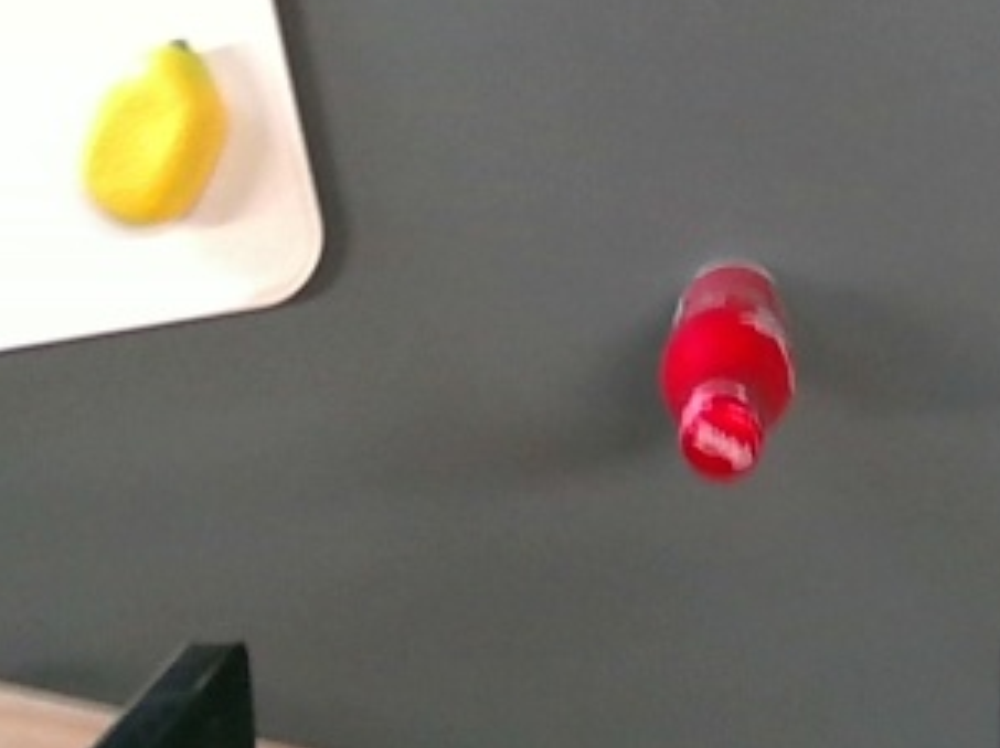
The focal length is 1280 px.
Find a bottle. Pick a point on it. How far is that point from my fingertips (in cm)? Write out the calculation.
Where the fingertips would meet: pixel (613, 665), depth ≈ 15.5 cm
Bottle: pixel (726, 355), depth ≈ 46.4 cm
Forward = object depth - fingertip depth = 46.4 - 15.5 = 30.9 cm
Right of the fingertips ≈ 2.2 cm
Down from the fingertips ≈ -0.7 cm
Total distance = sqrt(forward^2 + right^2 + down^2) = sqrt(30.9^2 + 2.2^2 + (-0.7)^2) = 31.0 cm
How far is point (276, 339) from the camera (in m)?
0.595
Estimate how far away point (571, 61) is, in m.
0.573
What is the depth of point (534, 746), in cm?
62.3
